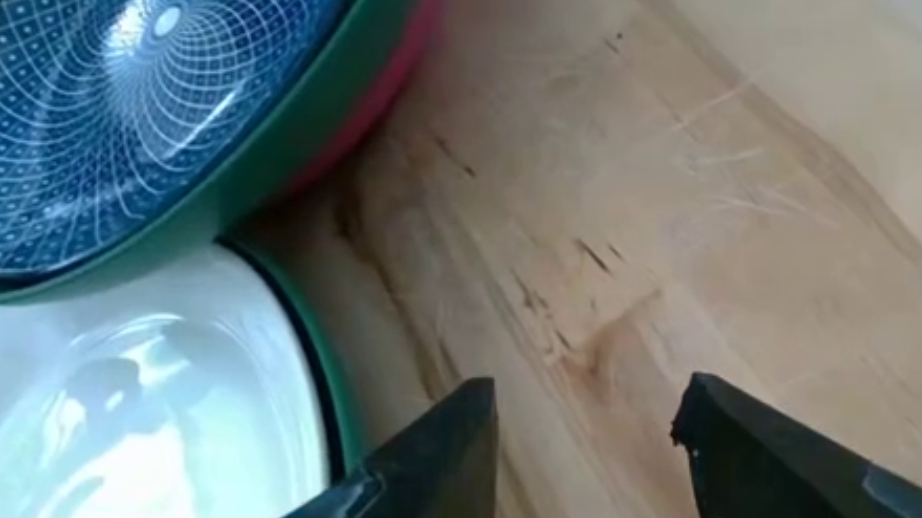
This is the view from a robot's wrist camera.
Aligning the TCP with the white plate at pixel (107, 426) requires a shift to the left.
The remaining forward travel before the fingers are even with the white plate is 0.12m.
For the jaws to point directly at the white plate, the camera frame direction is down.
